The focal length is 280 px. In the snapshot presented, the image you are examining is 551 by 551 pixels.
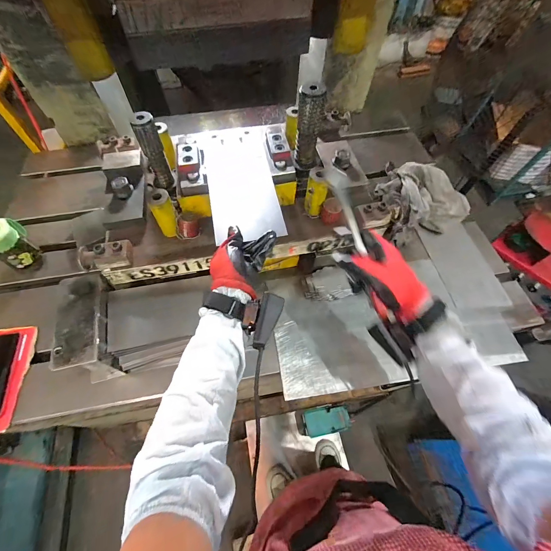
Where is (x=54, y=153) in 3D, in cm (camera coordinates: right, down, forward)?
(-69.8, -38.7, 85.3)

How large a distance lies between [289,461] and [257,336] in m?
1.145

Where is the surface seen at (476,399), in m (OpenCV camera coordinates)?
(0.227, 0.140, 0.337)

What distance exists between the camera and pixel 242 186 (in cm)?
52.7

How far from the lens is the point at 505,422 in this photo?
0.322 m

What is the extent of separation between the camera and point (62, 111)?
0.794m

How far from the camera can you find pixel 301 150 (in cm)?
58.4

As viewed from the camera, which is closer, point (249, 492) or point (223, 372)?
point (223, 372)

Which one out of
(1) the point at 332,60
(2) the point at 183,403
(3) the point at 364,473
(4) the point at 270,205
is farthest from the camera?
(3) the point at 364,473

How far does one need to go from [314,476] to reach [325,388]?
28.7cm

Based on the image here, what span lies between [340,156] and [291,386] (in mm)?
504

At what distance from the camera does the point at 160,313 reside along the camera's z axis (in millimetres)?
597

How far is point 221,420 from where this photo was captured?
1.020ft

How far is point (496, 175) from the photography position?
2.170 meters

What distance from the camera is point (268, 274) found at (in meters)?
0.658

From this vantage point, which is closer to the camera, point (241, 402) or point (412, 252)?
point (412, 252)

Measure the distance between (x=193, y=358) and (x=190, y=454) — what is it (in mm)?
97

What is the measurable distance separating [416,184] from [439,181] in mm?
69

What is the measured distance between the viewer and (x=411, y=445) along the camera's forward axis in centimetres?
135.8

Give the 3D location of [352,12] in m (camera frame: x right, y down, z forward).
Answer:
(0.084, -0.288, 0.302)

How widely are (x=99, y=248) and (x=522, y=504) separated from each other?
0.641 meters

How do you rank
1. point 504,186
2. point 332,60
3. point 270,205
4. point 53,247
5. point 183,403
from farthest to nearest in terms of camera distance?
point 504,186 > point 332,60 > point 53,247 > point 270,205 > point 183,403

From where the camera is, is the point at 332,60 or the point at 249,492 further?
the point at 249,492
